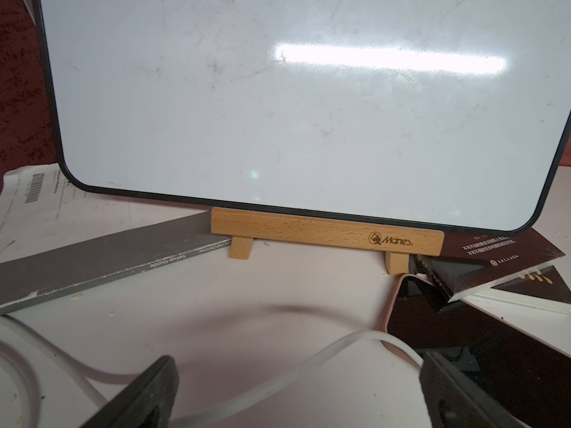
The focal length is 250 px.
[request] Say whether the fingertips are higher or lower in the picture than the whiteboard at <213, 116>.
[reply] Lower.
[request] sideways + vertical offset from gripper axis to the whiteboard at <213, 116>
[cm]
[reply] 6.8 centimetres to the left, 6.7 centimetres up.
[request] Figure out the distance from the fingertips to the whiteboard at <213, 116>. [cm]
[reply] 18.1 centimetres.
